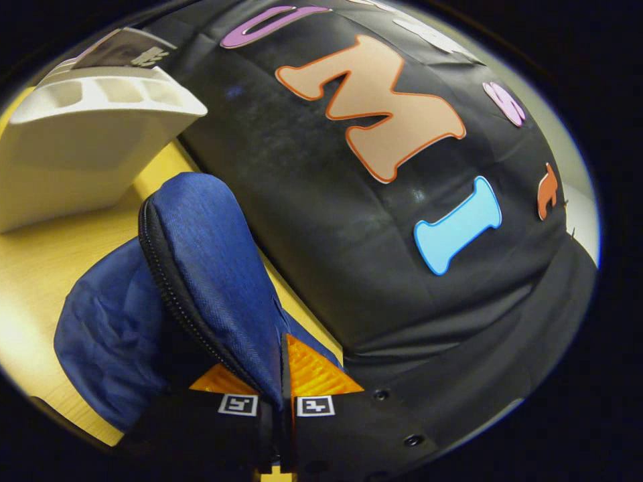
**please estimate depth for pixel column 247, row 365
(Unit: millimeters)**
71

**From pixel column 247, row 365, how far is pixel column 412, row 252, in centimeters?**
45.5

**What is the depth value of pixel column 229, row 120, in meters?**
0.381

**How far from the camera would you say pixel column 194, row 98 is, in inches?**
6.6

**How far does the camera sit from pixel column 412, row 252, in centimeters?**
45.7

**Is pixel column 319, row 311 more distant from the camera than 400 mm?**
Yes

